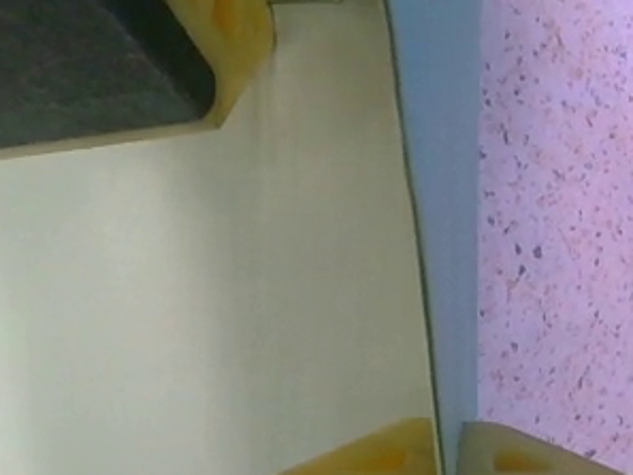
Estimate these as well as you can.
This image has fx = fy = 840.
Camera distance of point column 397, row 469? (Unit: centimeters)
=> Estimated at 8.2 cm.
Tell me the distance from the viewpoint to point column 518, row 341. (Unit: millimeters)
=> It's about 250 mm away.
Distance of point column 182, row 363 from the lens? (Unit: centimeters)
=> 16.1 cm or so.
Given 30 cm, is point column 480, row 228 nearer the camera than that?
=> Yes
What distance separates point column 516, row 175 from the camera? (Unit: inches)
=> I'd estimate 9.7 in.
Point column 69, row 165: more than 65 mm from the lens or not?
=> Yes
